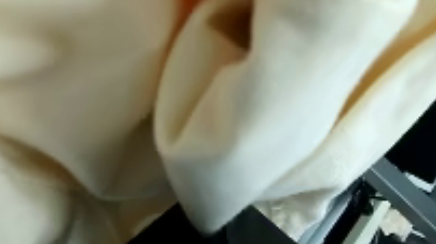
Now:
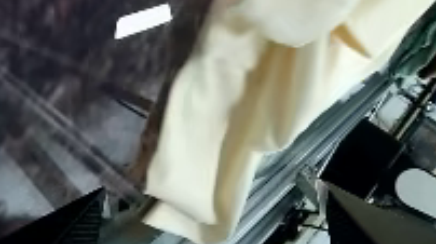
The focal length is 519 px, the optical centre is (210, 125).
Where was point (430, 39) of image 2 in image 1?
out of view
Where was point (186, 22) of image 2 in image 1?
moved
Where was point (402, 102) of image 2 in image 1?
out of view
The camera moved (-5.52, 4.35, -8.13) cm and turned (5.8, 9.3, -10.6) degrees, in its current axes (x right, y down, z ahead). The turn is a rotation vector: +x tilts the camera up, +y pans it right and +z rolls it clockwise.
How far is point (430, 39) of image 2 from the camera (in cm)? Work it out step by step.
In image 1: out of view, so can't triangulate
Estimated depth ≈ 87.5 cm
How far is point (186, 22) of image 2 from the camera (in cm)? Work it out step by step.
In image 1: it moved, so can't triangulate
Estimated depth ≈ 23.8 cm
